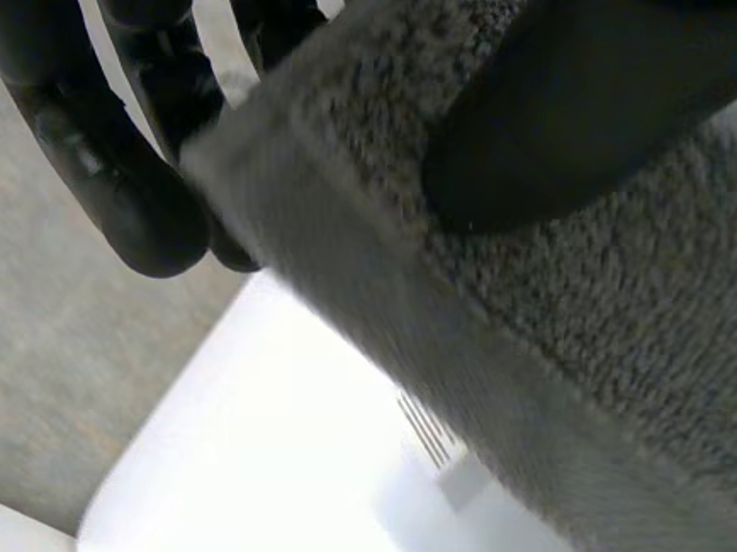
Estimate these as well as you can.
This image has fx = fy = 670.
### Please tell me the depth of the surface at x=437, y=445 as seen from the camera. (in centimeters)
about 28.6 centimeters

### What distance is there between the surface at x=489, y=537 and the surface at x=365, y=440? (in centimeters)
about 10.1 centimeters

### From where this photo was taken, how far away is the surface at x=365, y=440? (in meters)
about 0.327 meters

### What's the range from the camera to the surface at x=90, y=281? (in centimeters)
about 59.2 centimeters

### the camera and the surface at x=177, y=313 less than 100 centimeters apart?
yes

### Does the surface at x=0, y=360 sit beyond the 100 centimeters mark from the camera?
no

